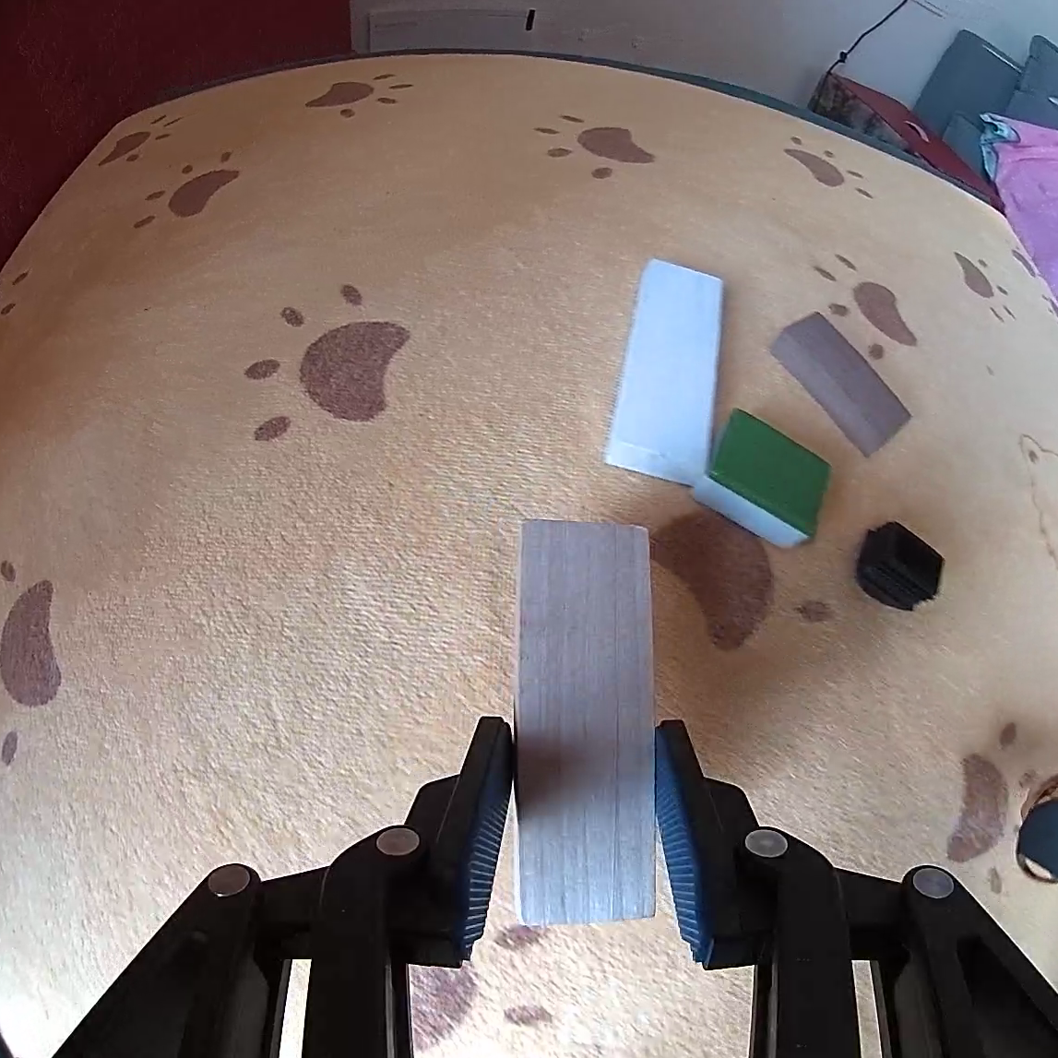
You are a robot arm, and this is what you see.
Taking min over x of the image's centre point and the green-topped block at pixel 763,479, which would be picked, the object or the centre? the centre
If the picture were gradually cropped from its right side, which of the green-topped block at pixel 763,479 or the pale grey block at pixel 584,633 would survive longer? the pale grey block
